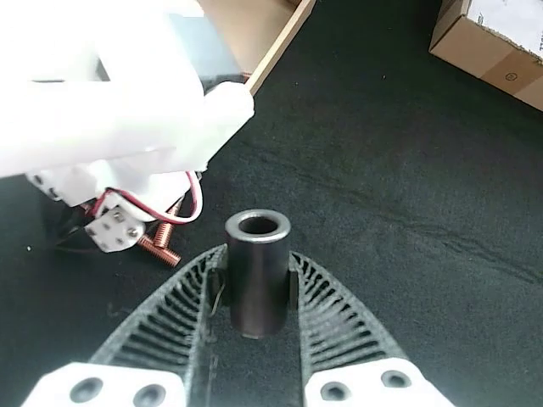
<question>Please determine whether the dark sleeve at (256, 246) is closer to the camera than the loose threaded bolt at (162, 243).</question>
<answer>Yes</answer>
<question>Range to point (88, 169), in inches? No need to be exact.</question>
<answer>About 7 inches</answer>
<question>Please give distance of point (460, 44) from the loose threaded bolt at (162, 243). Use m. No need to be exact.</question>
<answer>About 0.37 meters</answer>
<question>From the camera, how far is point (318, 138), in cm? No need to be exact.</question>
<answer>About 36 centimeters</answer>
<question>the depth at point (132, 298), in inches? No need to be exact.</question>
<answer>About 11 inches</answer>
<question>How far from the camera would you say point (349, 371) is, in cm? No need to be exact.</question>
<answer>About 8 centimeters</answer>
